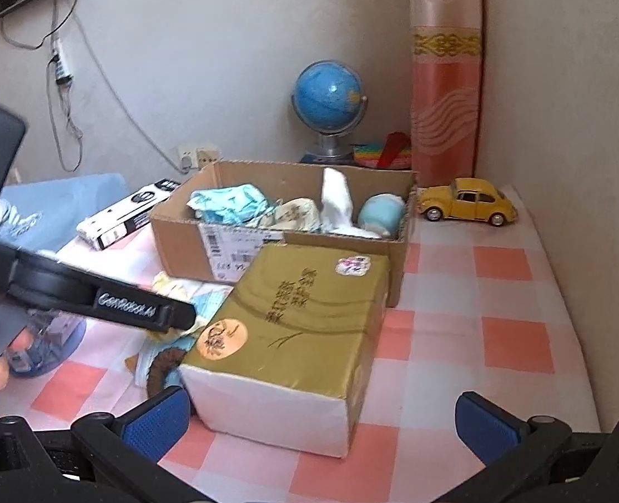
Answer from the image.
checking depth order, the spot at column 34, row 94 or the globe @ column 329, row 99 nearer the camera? the globe @ column 329, row 99
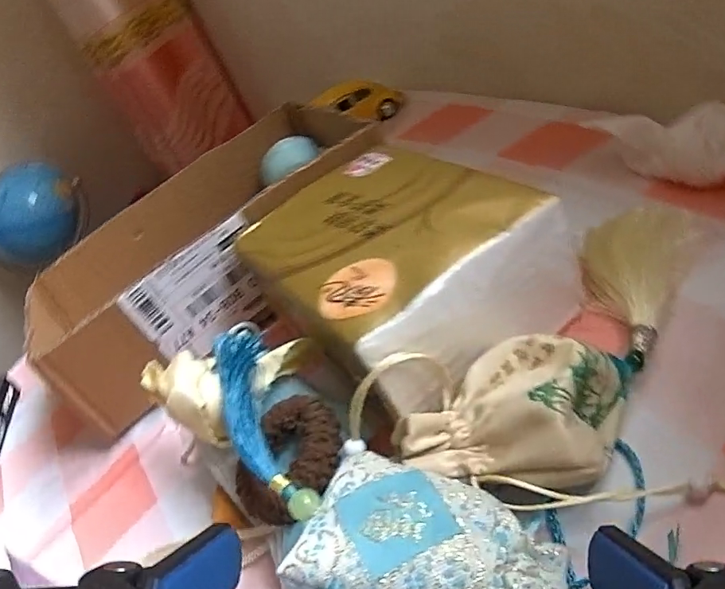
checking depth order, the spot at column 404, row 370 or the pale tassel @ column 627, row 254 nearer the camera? the spot at column 404, row 370
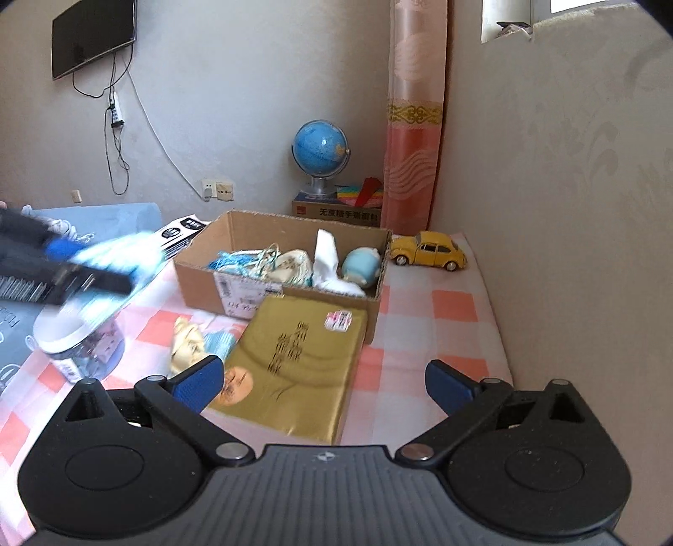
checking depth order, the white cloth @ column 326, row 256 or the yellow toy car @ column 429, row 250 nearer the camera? the white cloth
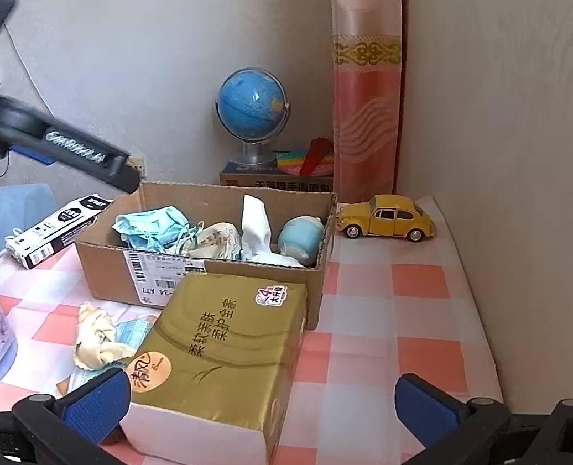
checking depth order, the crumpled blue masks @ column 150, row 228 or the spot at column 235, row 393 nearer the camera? the spot at column 235, row 393
